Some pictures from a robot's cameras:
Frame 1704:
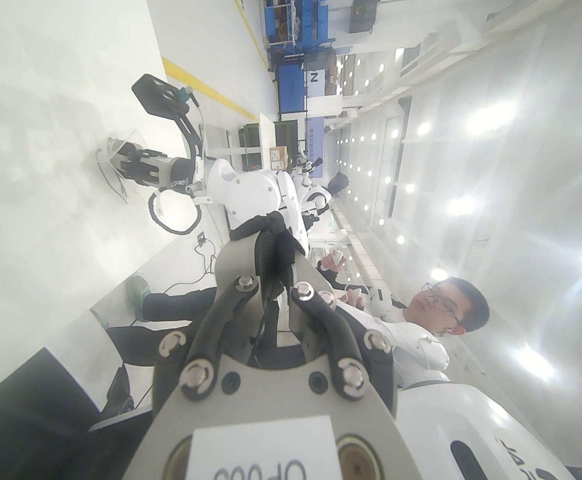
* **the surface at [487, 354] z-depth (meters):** 3.6
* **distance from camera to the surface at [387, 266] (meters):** 5.6
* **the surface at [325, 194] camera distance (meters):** 2.2
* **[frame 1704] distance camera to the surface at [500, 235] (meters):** 3.4
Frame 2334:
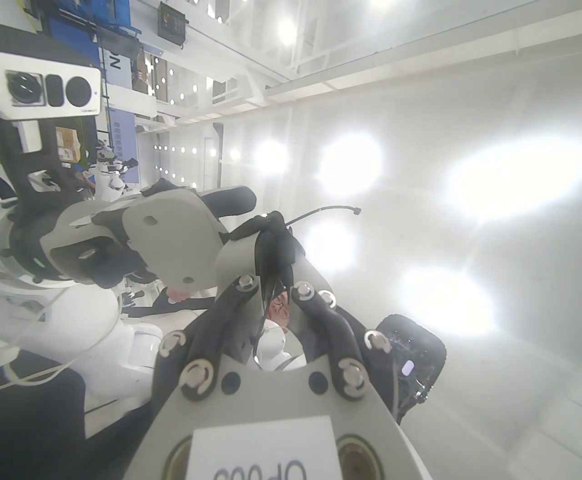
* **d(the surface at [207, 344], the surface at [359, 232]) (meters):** 4.1
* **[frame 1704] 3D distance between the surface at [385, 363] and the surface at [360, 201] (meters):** 7.2
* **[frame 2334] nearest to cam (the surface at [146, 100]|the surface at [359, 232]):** surface at [359, 232]
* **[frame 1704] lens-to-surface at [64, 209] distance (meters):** 0.3
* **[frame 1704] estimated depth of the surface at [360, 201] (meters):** 6.7
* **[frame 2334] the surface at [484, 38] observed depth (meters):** 2.5
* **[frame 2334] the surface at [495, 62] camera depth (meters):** 2.6
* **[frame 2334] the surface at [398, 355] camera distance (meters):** 0.5
